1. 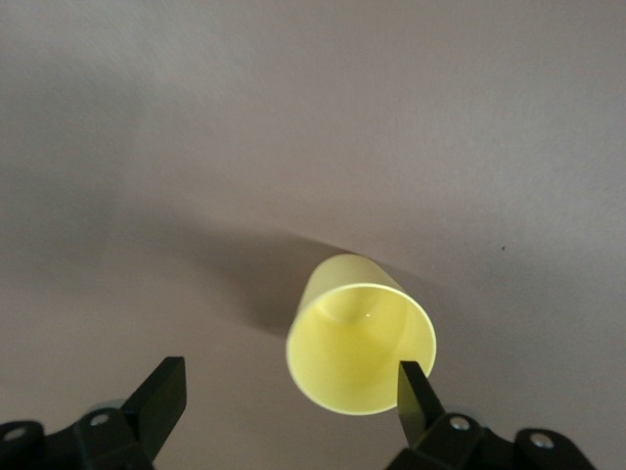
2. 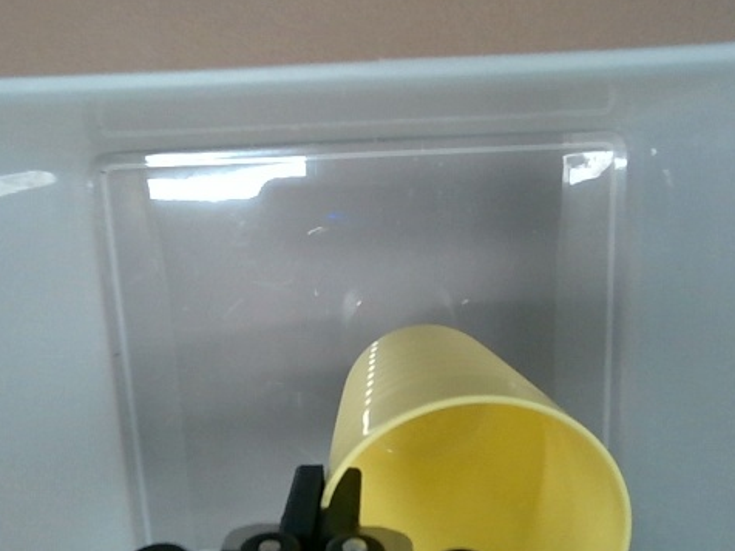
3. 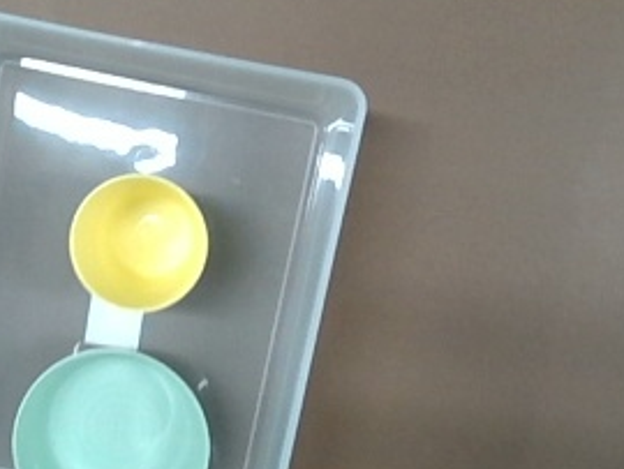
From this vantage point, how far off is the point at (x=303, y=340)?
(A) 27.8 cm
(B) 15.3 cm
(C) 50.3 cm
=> C
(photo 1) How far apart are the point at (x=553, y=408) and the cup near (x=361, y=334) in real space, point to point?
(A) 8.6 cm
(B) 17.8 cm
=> B
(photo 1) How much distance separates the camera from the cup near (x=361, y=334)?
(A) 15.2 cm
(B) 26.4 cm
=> B
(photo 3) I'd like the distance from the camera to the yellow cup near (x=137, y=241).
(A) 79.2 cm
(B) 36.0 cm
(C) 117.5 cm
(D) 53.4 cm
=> D
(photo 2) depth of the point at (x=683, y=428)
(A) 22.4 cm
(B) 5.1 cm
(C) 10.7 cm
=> A
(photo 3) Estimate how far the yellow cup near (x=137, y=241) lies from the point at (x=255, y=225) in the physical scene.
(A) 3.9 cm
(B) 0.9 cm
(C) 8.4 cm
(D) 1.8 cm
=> C
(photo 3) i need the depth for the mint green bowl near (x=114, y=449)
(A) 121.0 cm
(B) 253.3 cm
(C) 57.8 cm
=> C
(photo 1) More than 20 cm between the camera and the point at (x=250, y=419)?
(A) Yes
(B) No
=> A
